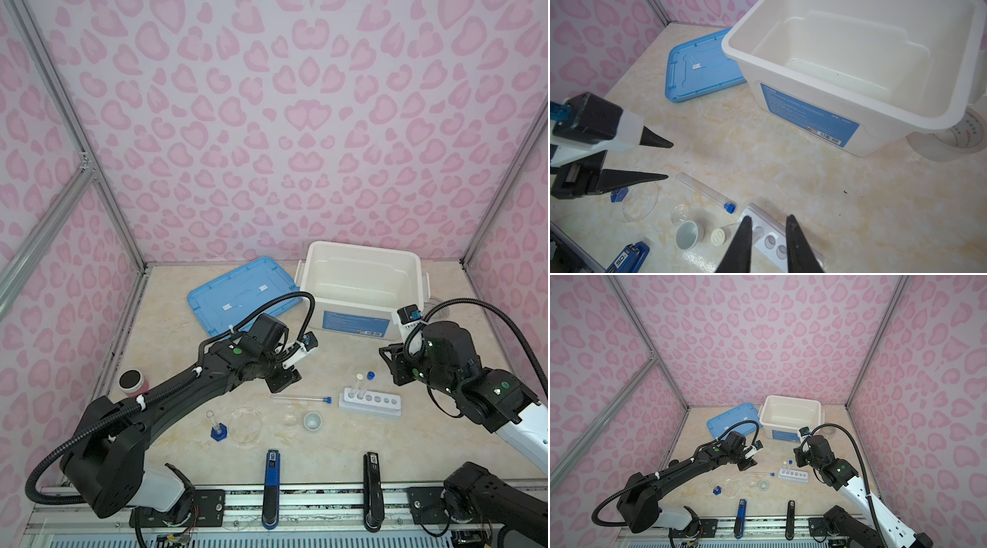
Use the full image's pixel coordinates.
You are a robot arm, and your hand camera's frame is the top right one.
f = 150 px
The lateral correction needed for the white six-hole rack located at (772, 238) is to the right.
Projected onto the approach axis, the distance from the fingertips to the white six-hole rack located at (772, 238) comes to 9 cm.
